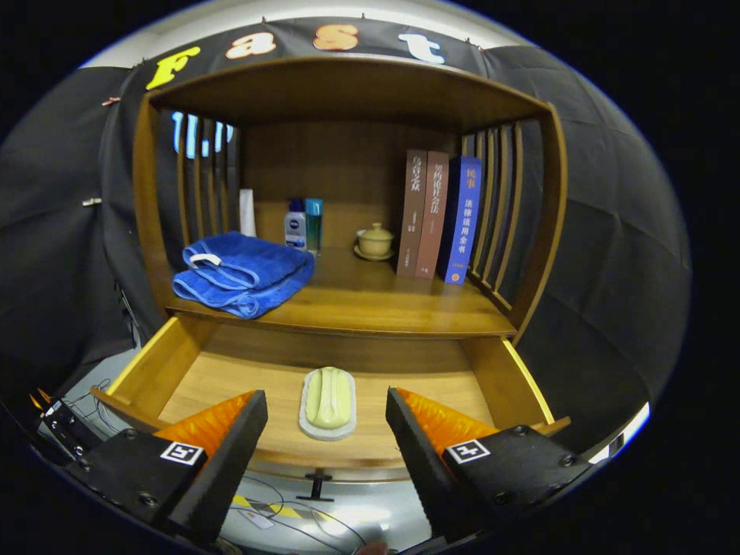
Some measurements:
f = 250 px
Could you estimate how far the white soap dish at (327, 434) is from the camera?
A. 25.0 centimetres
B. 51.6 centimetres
A

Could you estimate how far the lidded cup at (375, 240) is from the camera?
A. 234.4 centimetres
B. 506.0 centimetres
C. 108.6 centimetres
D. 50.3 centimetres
D

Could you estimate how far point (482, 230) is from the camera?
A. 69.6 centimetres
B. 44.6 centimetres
B

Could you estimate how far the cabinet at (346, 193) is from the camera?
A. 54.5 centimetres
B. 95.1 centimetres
A

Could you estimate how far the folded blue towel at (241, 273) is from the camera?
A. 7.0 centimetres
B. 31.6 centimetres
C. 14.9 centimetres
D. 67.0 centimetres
B

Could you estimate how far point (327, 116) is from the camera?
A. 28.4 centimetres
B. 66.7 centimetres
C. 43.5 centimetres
C

